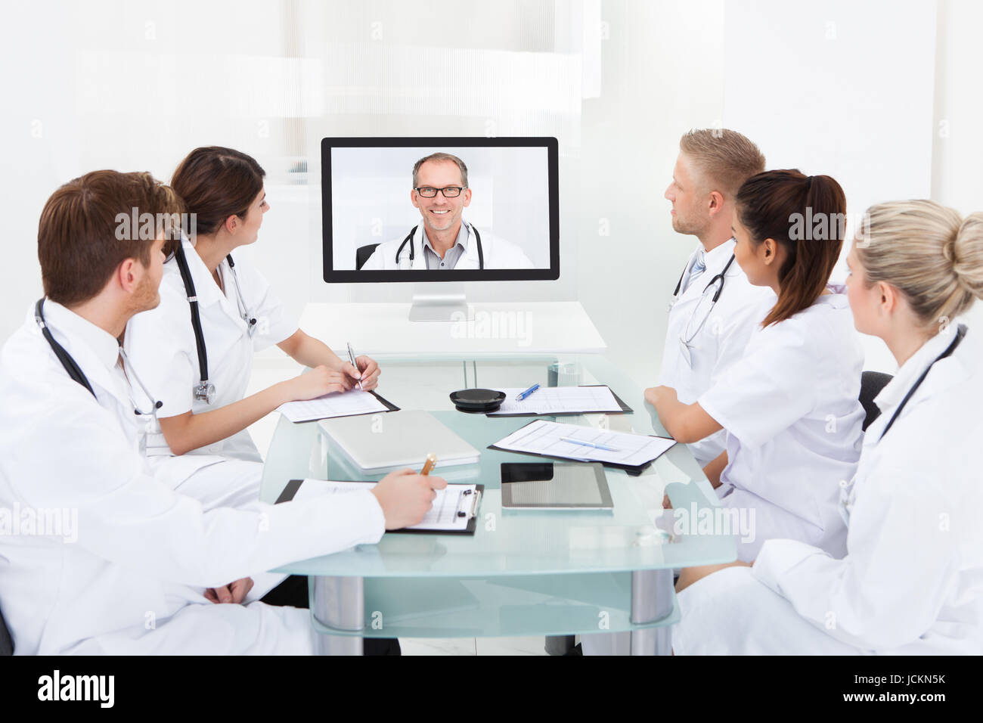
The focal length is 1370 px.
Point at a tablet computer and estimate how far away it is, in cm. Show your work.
Location: (554, 486)
Opposite edges: (501, 484), (609, 490)
Apparent span = sqrt((609 - 501)**2 + (490 - 484)**2) = 108 px
Physical span ~ 20.3 cm
Distance from the camera = focal length * physical span / apparent span = 1370 * 20.3 / 108 = 257.5 cm
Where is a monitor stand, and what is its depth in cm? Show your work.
Location: (441, 308)
Opposite edges: (410, 307), (472, 311)
Apparent span = sqrt((472 - 410)**2 + (311 - 307)**2) = 62 px
Physical span ~ 19.5 cm
Distance from the camera = focal length * physical span / apparent span = 1370 * 19.5 / 62 = 430.9 cm
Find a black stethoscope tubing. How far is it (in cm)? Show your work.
Location: (197, 317)
Opposite edges: (180, 244), (209, 401)
Apparent span = sqrt((209 - 180)**2 + (401 - 244)**2) = 160 px
Physical span ~ 37.5 cm
Distance from the camera = focal length * physical span / apparent span = 1370 * 37.5 / 160 = 321.1 cm
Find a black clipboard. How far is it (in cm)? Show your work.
Location: (403, 530)
Opposite edges: (283, 489), (475, 520)
Apparent span = sqrt((475 - 283)**2 + (520 - 489)**2) = 194 px
Physical span ~ 36.3 cm
Distance from the camera = focal length * physical span / apparent span = 1370 * 36.3 / 194 = 256.3 cm
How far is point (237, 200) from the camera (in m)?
3.317
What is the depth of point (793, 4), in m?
4.550
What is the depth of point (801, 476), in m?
2.918
